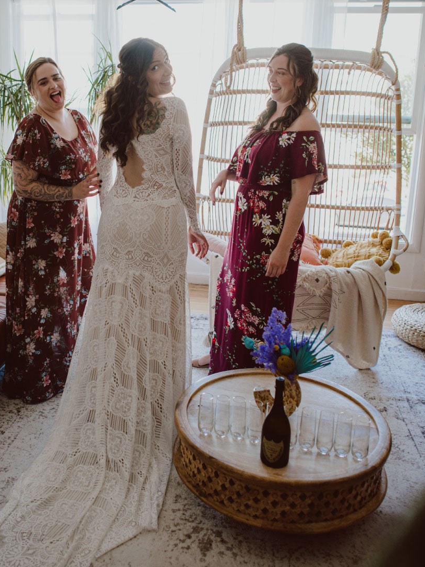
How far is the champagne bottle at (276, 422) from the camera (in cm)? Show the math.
Opposite edges: (280, 376), (274, 468)
Physical size ≈ 28.8 cm
Size in pixels = √((280 − 274)² + (468 − 376)²) = 92 px
Focal length ≈ 560 px
Depth = focal length × physical size ÷ size in pixels = 560 × 28.8 ÷ 92 = 175.3 cm
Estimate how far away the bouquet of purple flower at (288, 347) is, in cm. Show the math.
Opposite edges: (242, 336), (315, 369)
Physical size ≈ 25.0 cm
Size in pixels = √((315 − 242)² + (369 − 336)²) = 80 px
Depth = focal length × physical size ÷ size in pixels = 560 × 25.0 ÷ 80 = 175.0 cm
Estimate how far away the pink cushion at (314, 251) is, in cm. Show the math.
Opposite edges: (313, 234), (313, 265)
Physical size ≈ 18.5 cm
Size in pixels = 265 − 234 = 31 px
Depth = focal length × physical size ÷ size in pixels = 560 × 18.5 ÷ 31 = 334.2 cm
